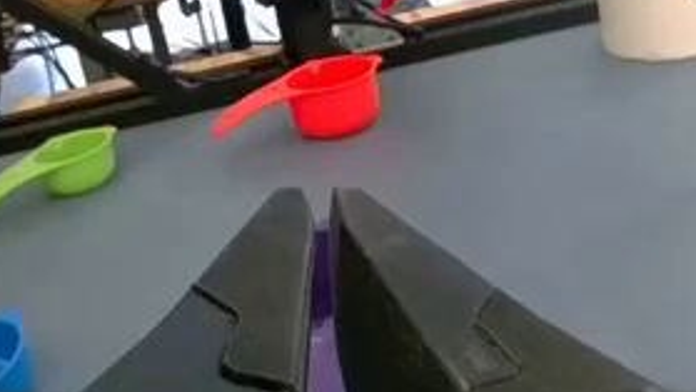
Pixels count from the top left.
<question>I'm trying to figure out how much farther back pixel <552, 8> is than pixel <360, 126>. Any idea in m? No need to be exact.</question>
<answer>0.13 m</answer>
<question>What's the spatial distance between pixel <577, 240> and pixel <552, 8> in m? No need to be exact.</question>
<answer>0.36 m</answer>
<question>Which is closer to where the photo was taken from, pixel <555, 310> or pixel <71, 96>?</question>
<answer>pixel <555, 310></answer>
